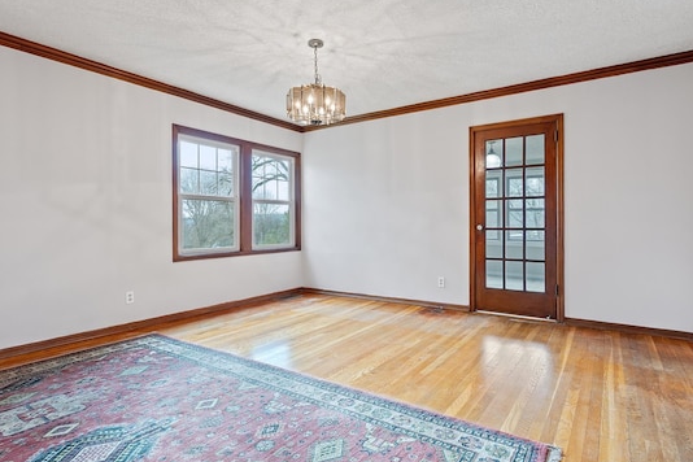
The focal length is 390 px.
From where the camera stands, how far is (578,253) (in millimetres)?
3977

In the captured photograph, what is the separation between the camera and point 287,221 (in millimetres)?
5956

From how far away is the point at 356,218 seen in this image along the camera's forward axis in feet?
18.2

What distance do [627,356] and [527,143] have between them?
89.6 inches

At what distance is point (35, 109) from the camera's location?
3.31 metres

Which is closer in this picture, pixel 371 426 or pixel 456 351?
pixel 371 426

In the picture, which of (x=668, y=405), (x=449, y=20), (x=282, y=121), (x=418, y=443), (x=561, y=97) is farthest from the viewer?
(x=282, y=121)

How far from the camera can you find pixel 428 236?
16.2ft

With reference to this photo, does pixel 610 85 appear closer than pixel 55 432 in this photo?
No

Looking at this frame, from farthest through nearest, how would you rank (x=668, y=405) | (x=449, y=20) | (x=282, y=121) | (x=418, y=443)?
(x=282, y=121)
(x=449, y=20)
(x=668, y=405)
(x=418, y=443)

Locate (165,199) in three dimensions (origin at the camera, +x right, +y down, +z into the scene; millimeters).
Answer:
(-1974, -353, 4311)

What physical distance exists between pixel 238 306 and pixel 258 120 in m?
2.49

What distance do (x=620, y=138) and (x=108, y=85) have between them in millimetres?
4987

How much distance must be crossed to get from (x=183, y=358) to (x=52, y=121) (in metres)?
2.35

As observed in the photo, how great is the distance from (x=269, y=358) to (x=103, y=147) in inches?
101

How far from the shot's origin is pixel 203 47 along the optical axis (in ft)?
10.8

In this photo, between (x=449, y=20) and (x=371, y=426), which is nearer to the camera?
(x=371, y=426)

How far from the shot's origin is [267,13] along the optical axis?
2748 mm

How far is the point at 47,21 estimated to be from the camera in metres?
2.89

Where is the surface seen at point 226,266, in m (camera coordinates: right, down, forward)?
(-1.48, 0.44, 4.90)

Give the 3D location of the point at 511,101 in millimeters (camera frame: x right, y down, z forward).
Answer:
(1855, -1450, 4314)

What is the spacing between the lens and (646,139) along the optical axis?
361cm

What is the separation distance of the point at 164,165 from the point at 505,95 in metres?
3.86
